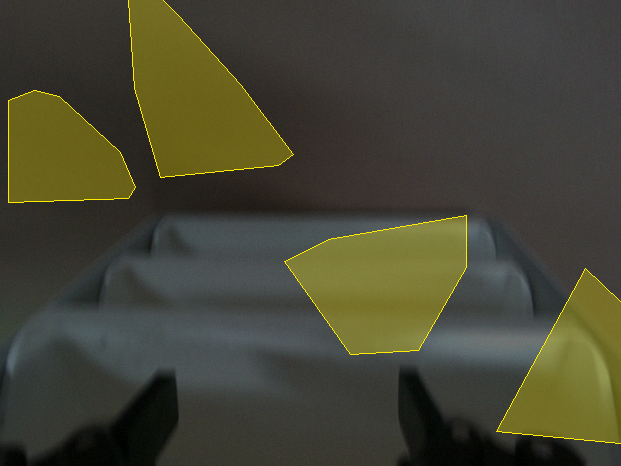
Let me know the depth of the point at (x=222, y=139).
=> approximately 28.4 centimetres
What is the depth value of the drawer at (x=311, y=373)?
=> approximately 17.5 centimetres
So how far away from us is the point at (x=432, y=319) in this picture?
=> approximately 16.6 centimetres
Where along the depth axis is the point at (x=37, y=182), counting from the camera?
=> approximately 31.2 centimetres
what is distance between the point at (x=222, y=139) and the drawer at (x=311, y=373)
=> approximately 18.8 centimetres
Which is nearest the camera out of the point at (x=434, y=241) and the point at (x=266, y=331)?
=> the point at (x=266, y=331)
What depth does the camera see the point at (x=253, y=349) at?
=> approximately 17.3 centimetres
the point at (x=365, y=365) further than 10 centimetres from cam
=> yes
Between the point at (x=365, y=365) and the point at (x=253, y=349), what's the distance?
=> approximately 5.1 centimetres
